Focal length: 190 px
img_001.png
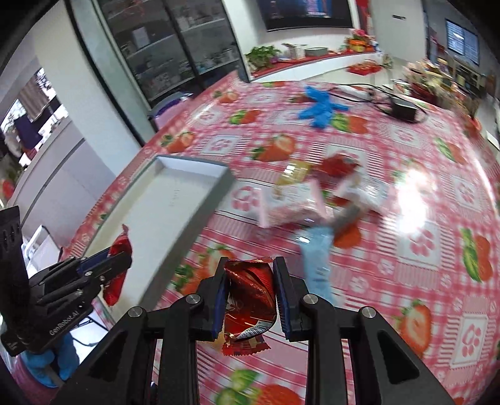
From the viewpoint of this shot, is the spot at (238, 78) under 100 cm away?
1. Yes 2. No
1
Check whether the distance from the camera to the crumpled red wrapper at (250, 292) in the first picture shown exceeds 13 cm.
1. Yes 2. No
2
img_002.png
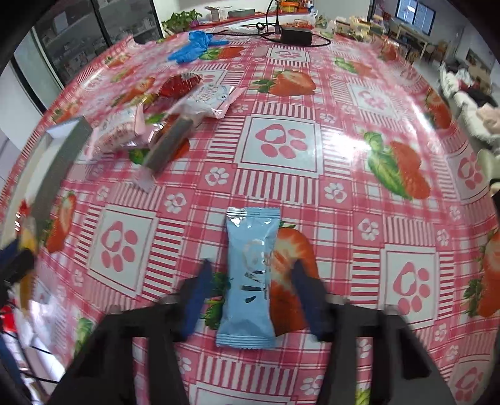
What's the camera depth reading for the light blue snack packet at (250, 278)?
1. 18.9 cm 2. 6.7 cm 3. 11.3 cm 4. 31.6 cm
3
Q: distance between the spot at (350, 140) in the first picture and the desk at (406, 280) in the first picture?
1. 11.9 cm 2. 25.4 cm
2
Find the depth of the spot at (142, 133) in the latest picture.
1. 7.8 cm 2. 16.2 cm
2
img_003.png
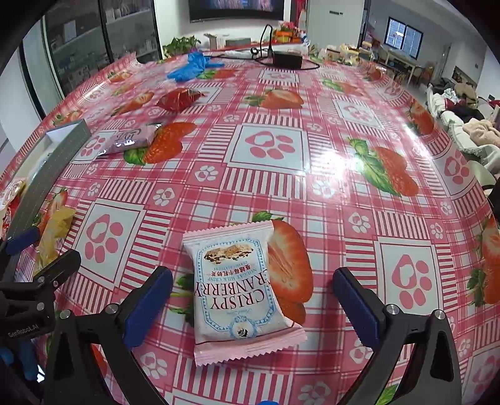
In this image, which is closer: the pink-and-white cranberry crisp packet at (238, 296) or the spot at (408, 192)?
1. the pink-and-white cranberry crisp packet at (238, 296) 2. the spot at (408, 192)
1
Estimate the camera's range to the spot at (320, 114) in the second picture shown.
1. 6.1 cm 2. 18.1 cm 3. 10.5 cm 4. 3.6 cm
2
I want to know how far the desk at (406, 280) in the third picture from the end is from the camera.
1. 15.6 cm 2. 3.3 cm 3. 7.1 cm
1
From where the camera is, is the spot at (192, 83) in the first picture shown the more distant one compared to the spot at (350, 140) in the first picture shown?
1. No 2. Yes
2
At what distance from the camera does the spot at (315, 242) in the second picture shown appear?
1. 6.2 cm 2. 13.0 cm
2
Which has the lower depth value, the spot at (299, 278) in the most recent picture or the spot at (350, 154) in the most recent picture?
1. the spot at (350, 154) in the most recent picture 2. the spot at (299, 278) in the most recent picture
2
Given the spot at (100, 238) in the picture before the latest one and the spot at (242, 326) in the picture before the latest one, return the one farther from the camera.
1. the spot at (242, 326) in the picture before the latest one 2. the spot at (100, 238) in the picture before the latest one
2
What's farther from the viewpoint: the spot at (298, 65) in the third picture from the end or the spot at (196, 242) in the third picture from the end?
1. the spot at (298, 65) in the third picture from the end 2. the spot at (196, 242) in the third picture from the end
1
